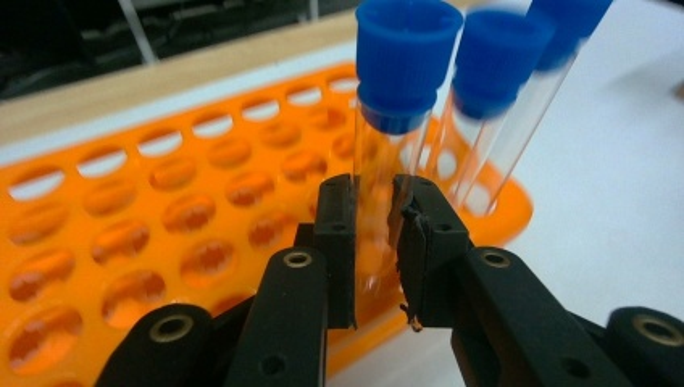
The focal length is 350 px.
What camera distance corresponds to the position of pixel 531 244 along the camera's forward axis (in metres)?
0.170

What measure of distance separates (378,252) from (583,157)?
0.192 m

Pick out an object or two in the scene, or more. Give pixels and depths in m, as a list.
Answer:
- orange rack (163, 212): 0.122 m

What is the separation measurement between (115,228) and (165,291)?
3.4 centimetres

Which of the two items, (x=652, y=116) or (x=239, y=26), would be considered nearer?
(x=652, y=116)

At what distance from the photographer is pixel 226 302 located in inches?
3.88

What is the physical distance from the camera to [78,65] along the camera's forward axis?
4.923 ft

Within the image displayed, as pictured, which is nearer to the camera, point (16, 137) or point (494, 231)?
point (494, 231)

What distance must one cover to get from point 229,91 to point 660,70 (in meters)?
0.339

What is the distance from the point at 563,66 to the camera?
0.086 metres

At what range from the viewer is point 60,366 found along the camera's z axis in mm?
89

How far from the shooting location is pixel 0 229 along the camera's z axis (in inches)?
4.61

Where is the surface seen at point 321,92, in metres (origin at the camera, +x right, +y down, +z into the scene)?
(-0.010, -0.049, 0.171)

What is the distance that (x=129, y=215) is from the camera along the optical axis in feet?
0.398

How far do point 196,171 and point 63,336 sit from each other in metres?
0.066

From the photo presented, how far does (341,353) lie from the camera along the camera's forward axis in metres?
0.100

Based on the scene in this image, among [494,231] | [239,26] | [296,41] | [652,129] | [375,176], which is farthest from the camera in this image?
[239,26]

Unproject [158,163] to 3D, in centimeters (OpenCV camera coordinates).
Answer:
(-7.2, -1.2, 13.8)
